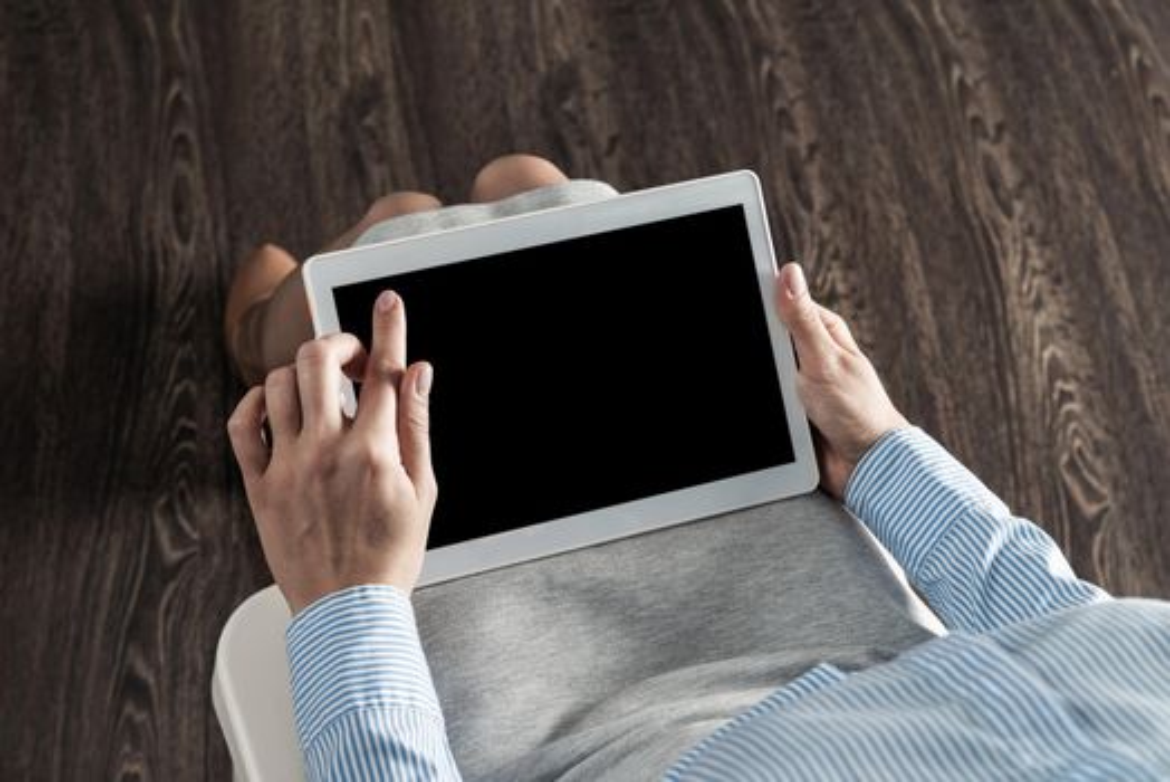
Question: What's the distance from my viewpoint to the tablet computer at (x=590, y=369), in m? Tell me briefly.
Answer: The estimated depth of the tablet computer at (x=590, y=369) from the camera is 1.017 m.

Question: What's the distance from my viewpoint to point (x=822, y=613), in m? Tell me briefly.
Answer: The estimated depth of point (x=822, y=613) from the camera is 0.986 m.

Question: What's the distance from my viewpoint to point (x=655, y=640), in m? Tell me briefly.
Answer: The estimated depth of point (x=655, y=640) from the camera is 0.984 m.

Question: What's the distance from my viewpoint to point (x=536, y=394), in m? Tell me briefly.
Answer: The estimated depth of point (x=536, y=394) from the camera is 1.010 m.

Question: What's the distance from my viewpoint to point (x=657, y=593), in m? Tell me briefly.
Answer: The estimated depth of point (x=657, y=593) from the camera is 0.996 m.

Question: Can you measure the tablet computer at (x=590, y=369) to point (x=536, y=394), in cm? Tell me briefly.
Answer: The distance from the tablet computer at (x=590, y=369) to point (x=536, y=394) is 3.1 cm.

